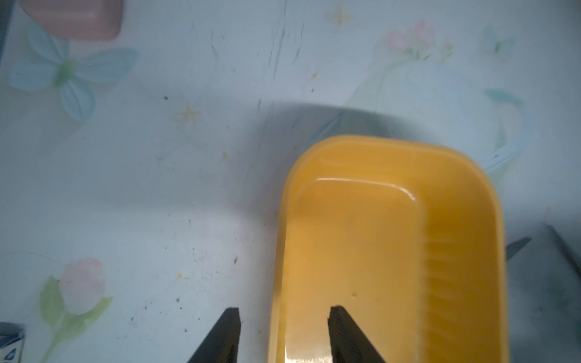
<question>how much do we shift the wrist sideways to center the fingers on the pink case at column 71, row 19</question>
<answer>Best guess: 196 mm to the left.</answer>
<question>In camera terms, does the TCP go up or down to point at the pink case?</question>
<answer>I'd say up.</answer>
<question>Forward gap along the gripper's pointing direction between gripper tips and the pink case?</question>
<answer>The pink case: 172 mm.</answer>
